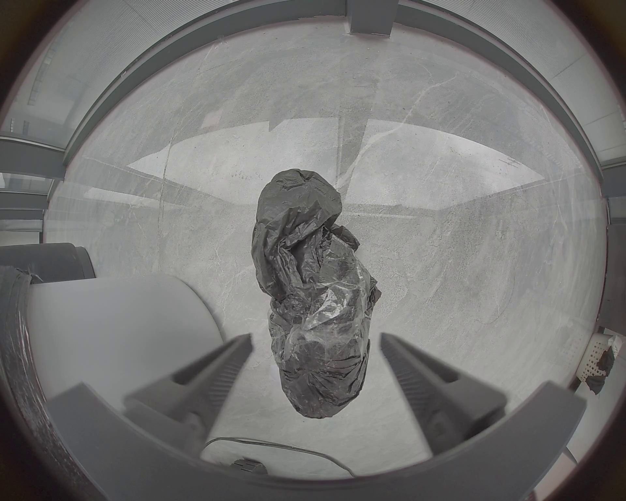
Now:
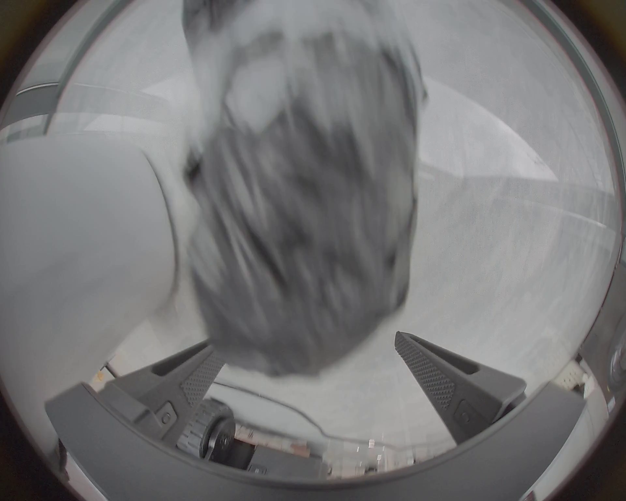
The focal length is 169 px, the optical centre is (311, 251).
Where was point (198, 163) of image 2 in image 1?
moved
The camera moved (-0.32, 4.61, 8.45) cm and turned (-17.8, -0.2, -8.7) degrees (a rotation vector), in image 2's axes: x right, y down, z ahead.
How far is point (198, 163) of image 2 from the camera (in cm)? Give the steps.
In image 1: it moved, so can't triangulate
Depth ≈ 9.7 cm
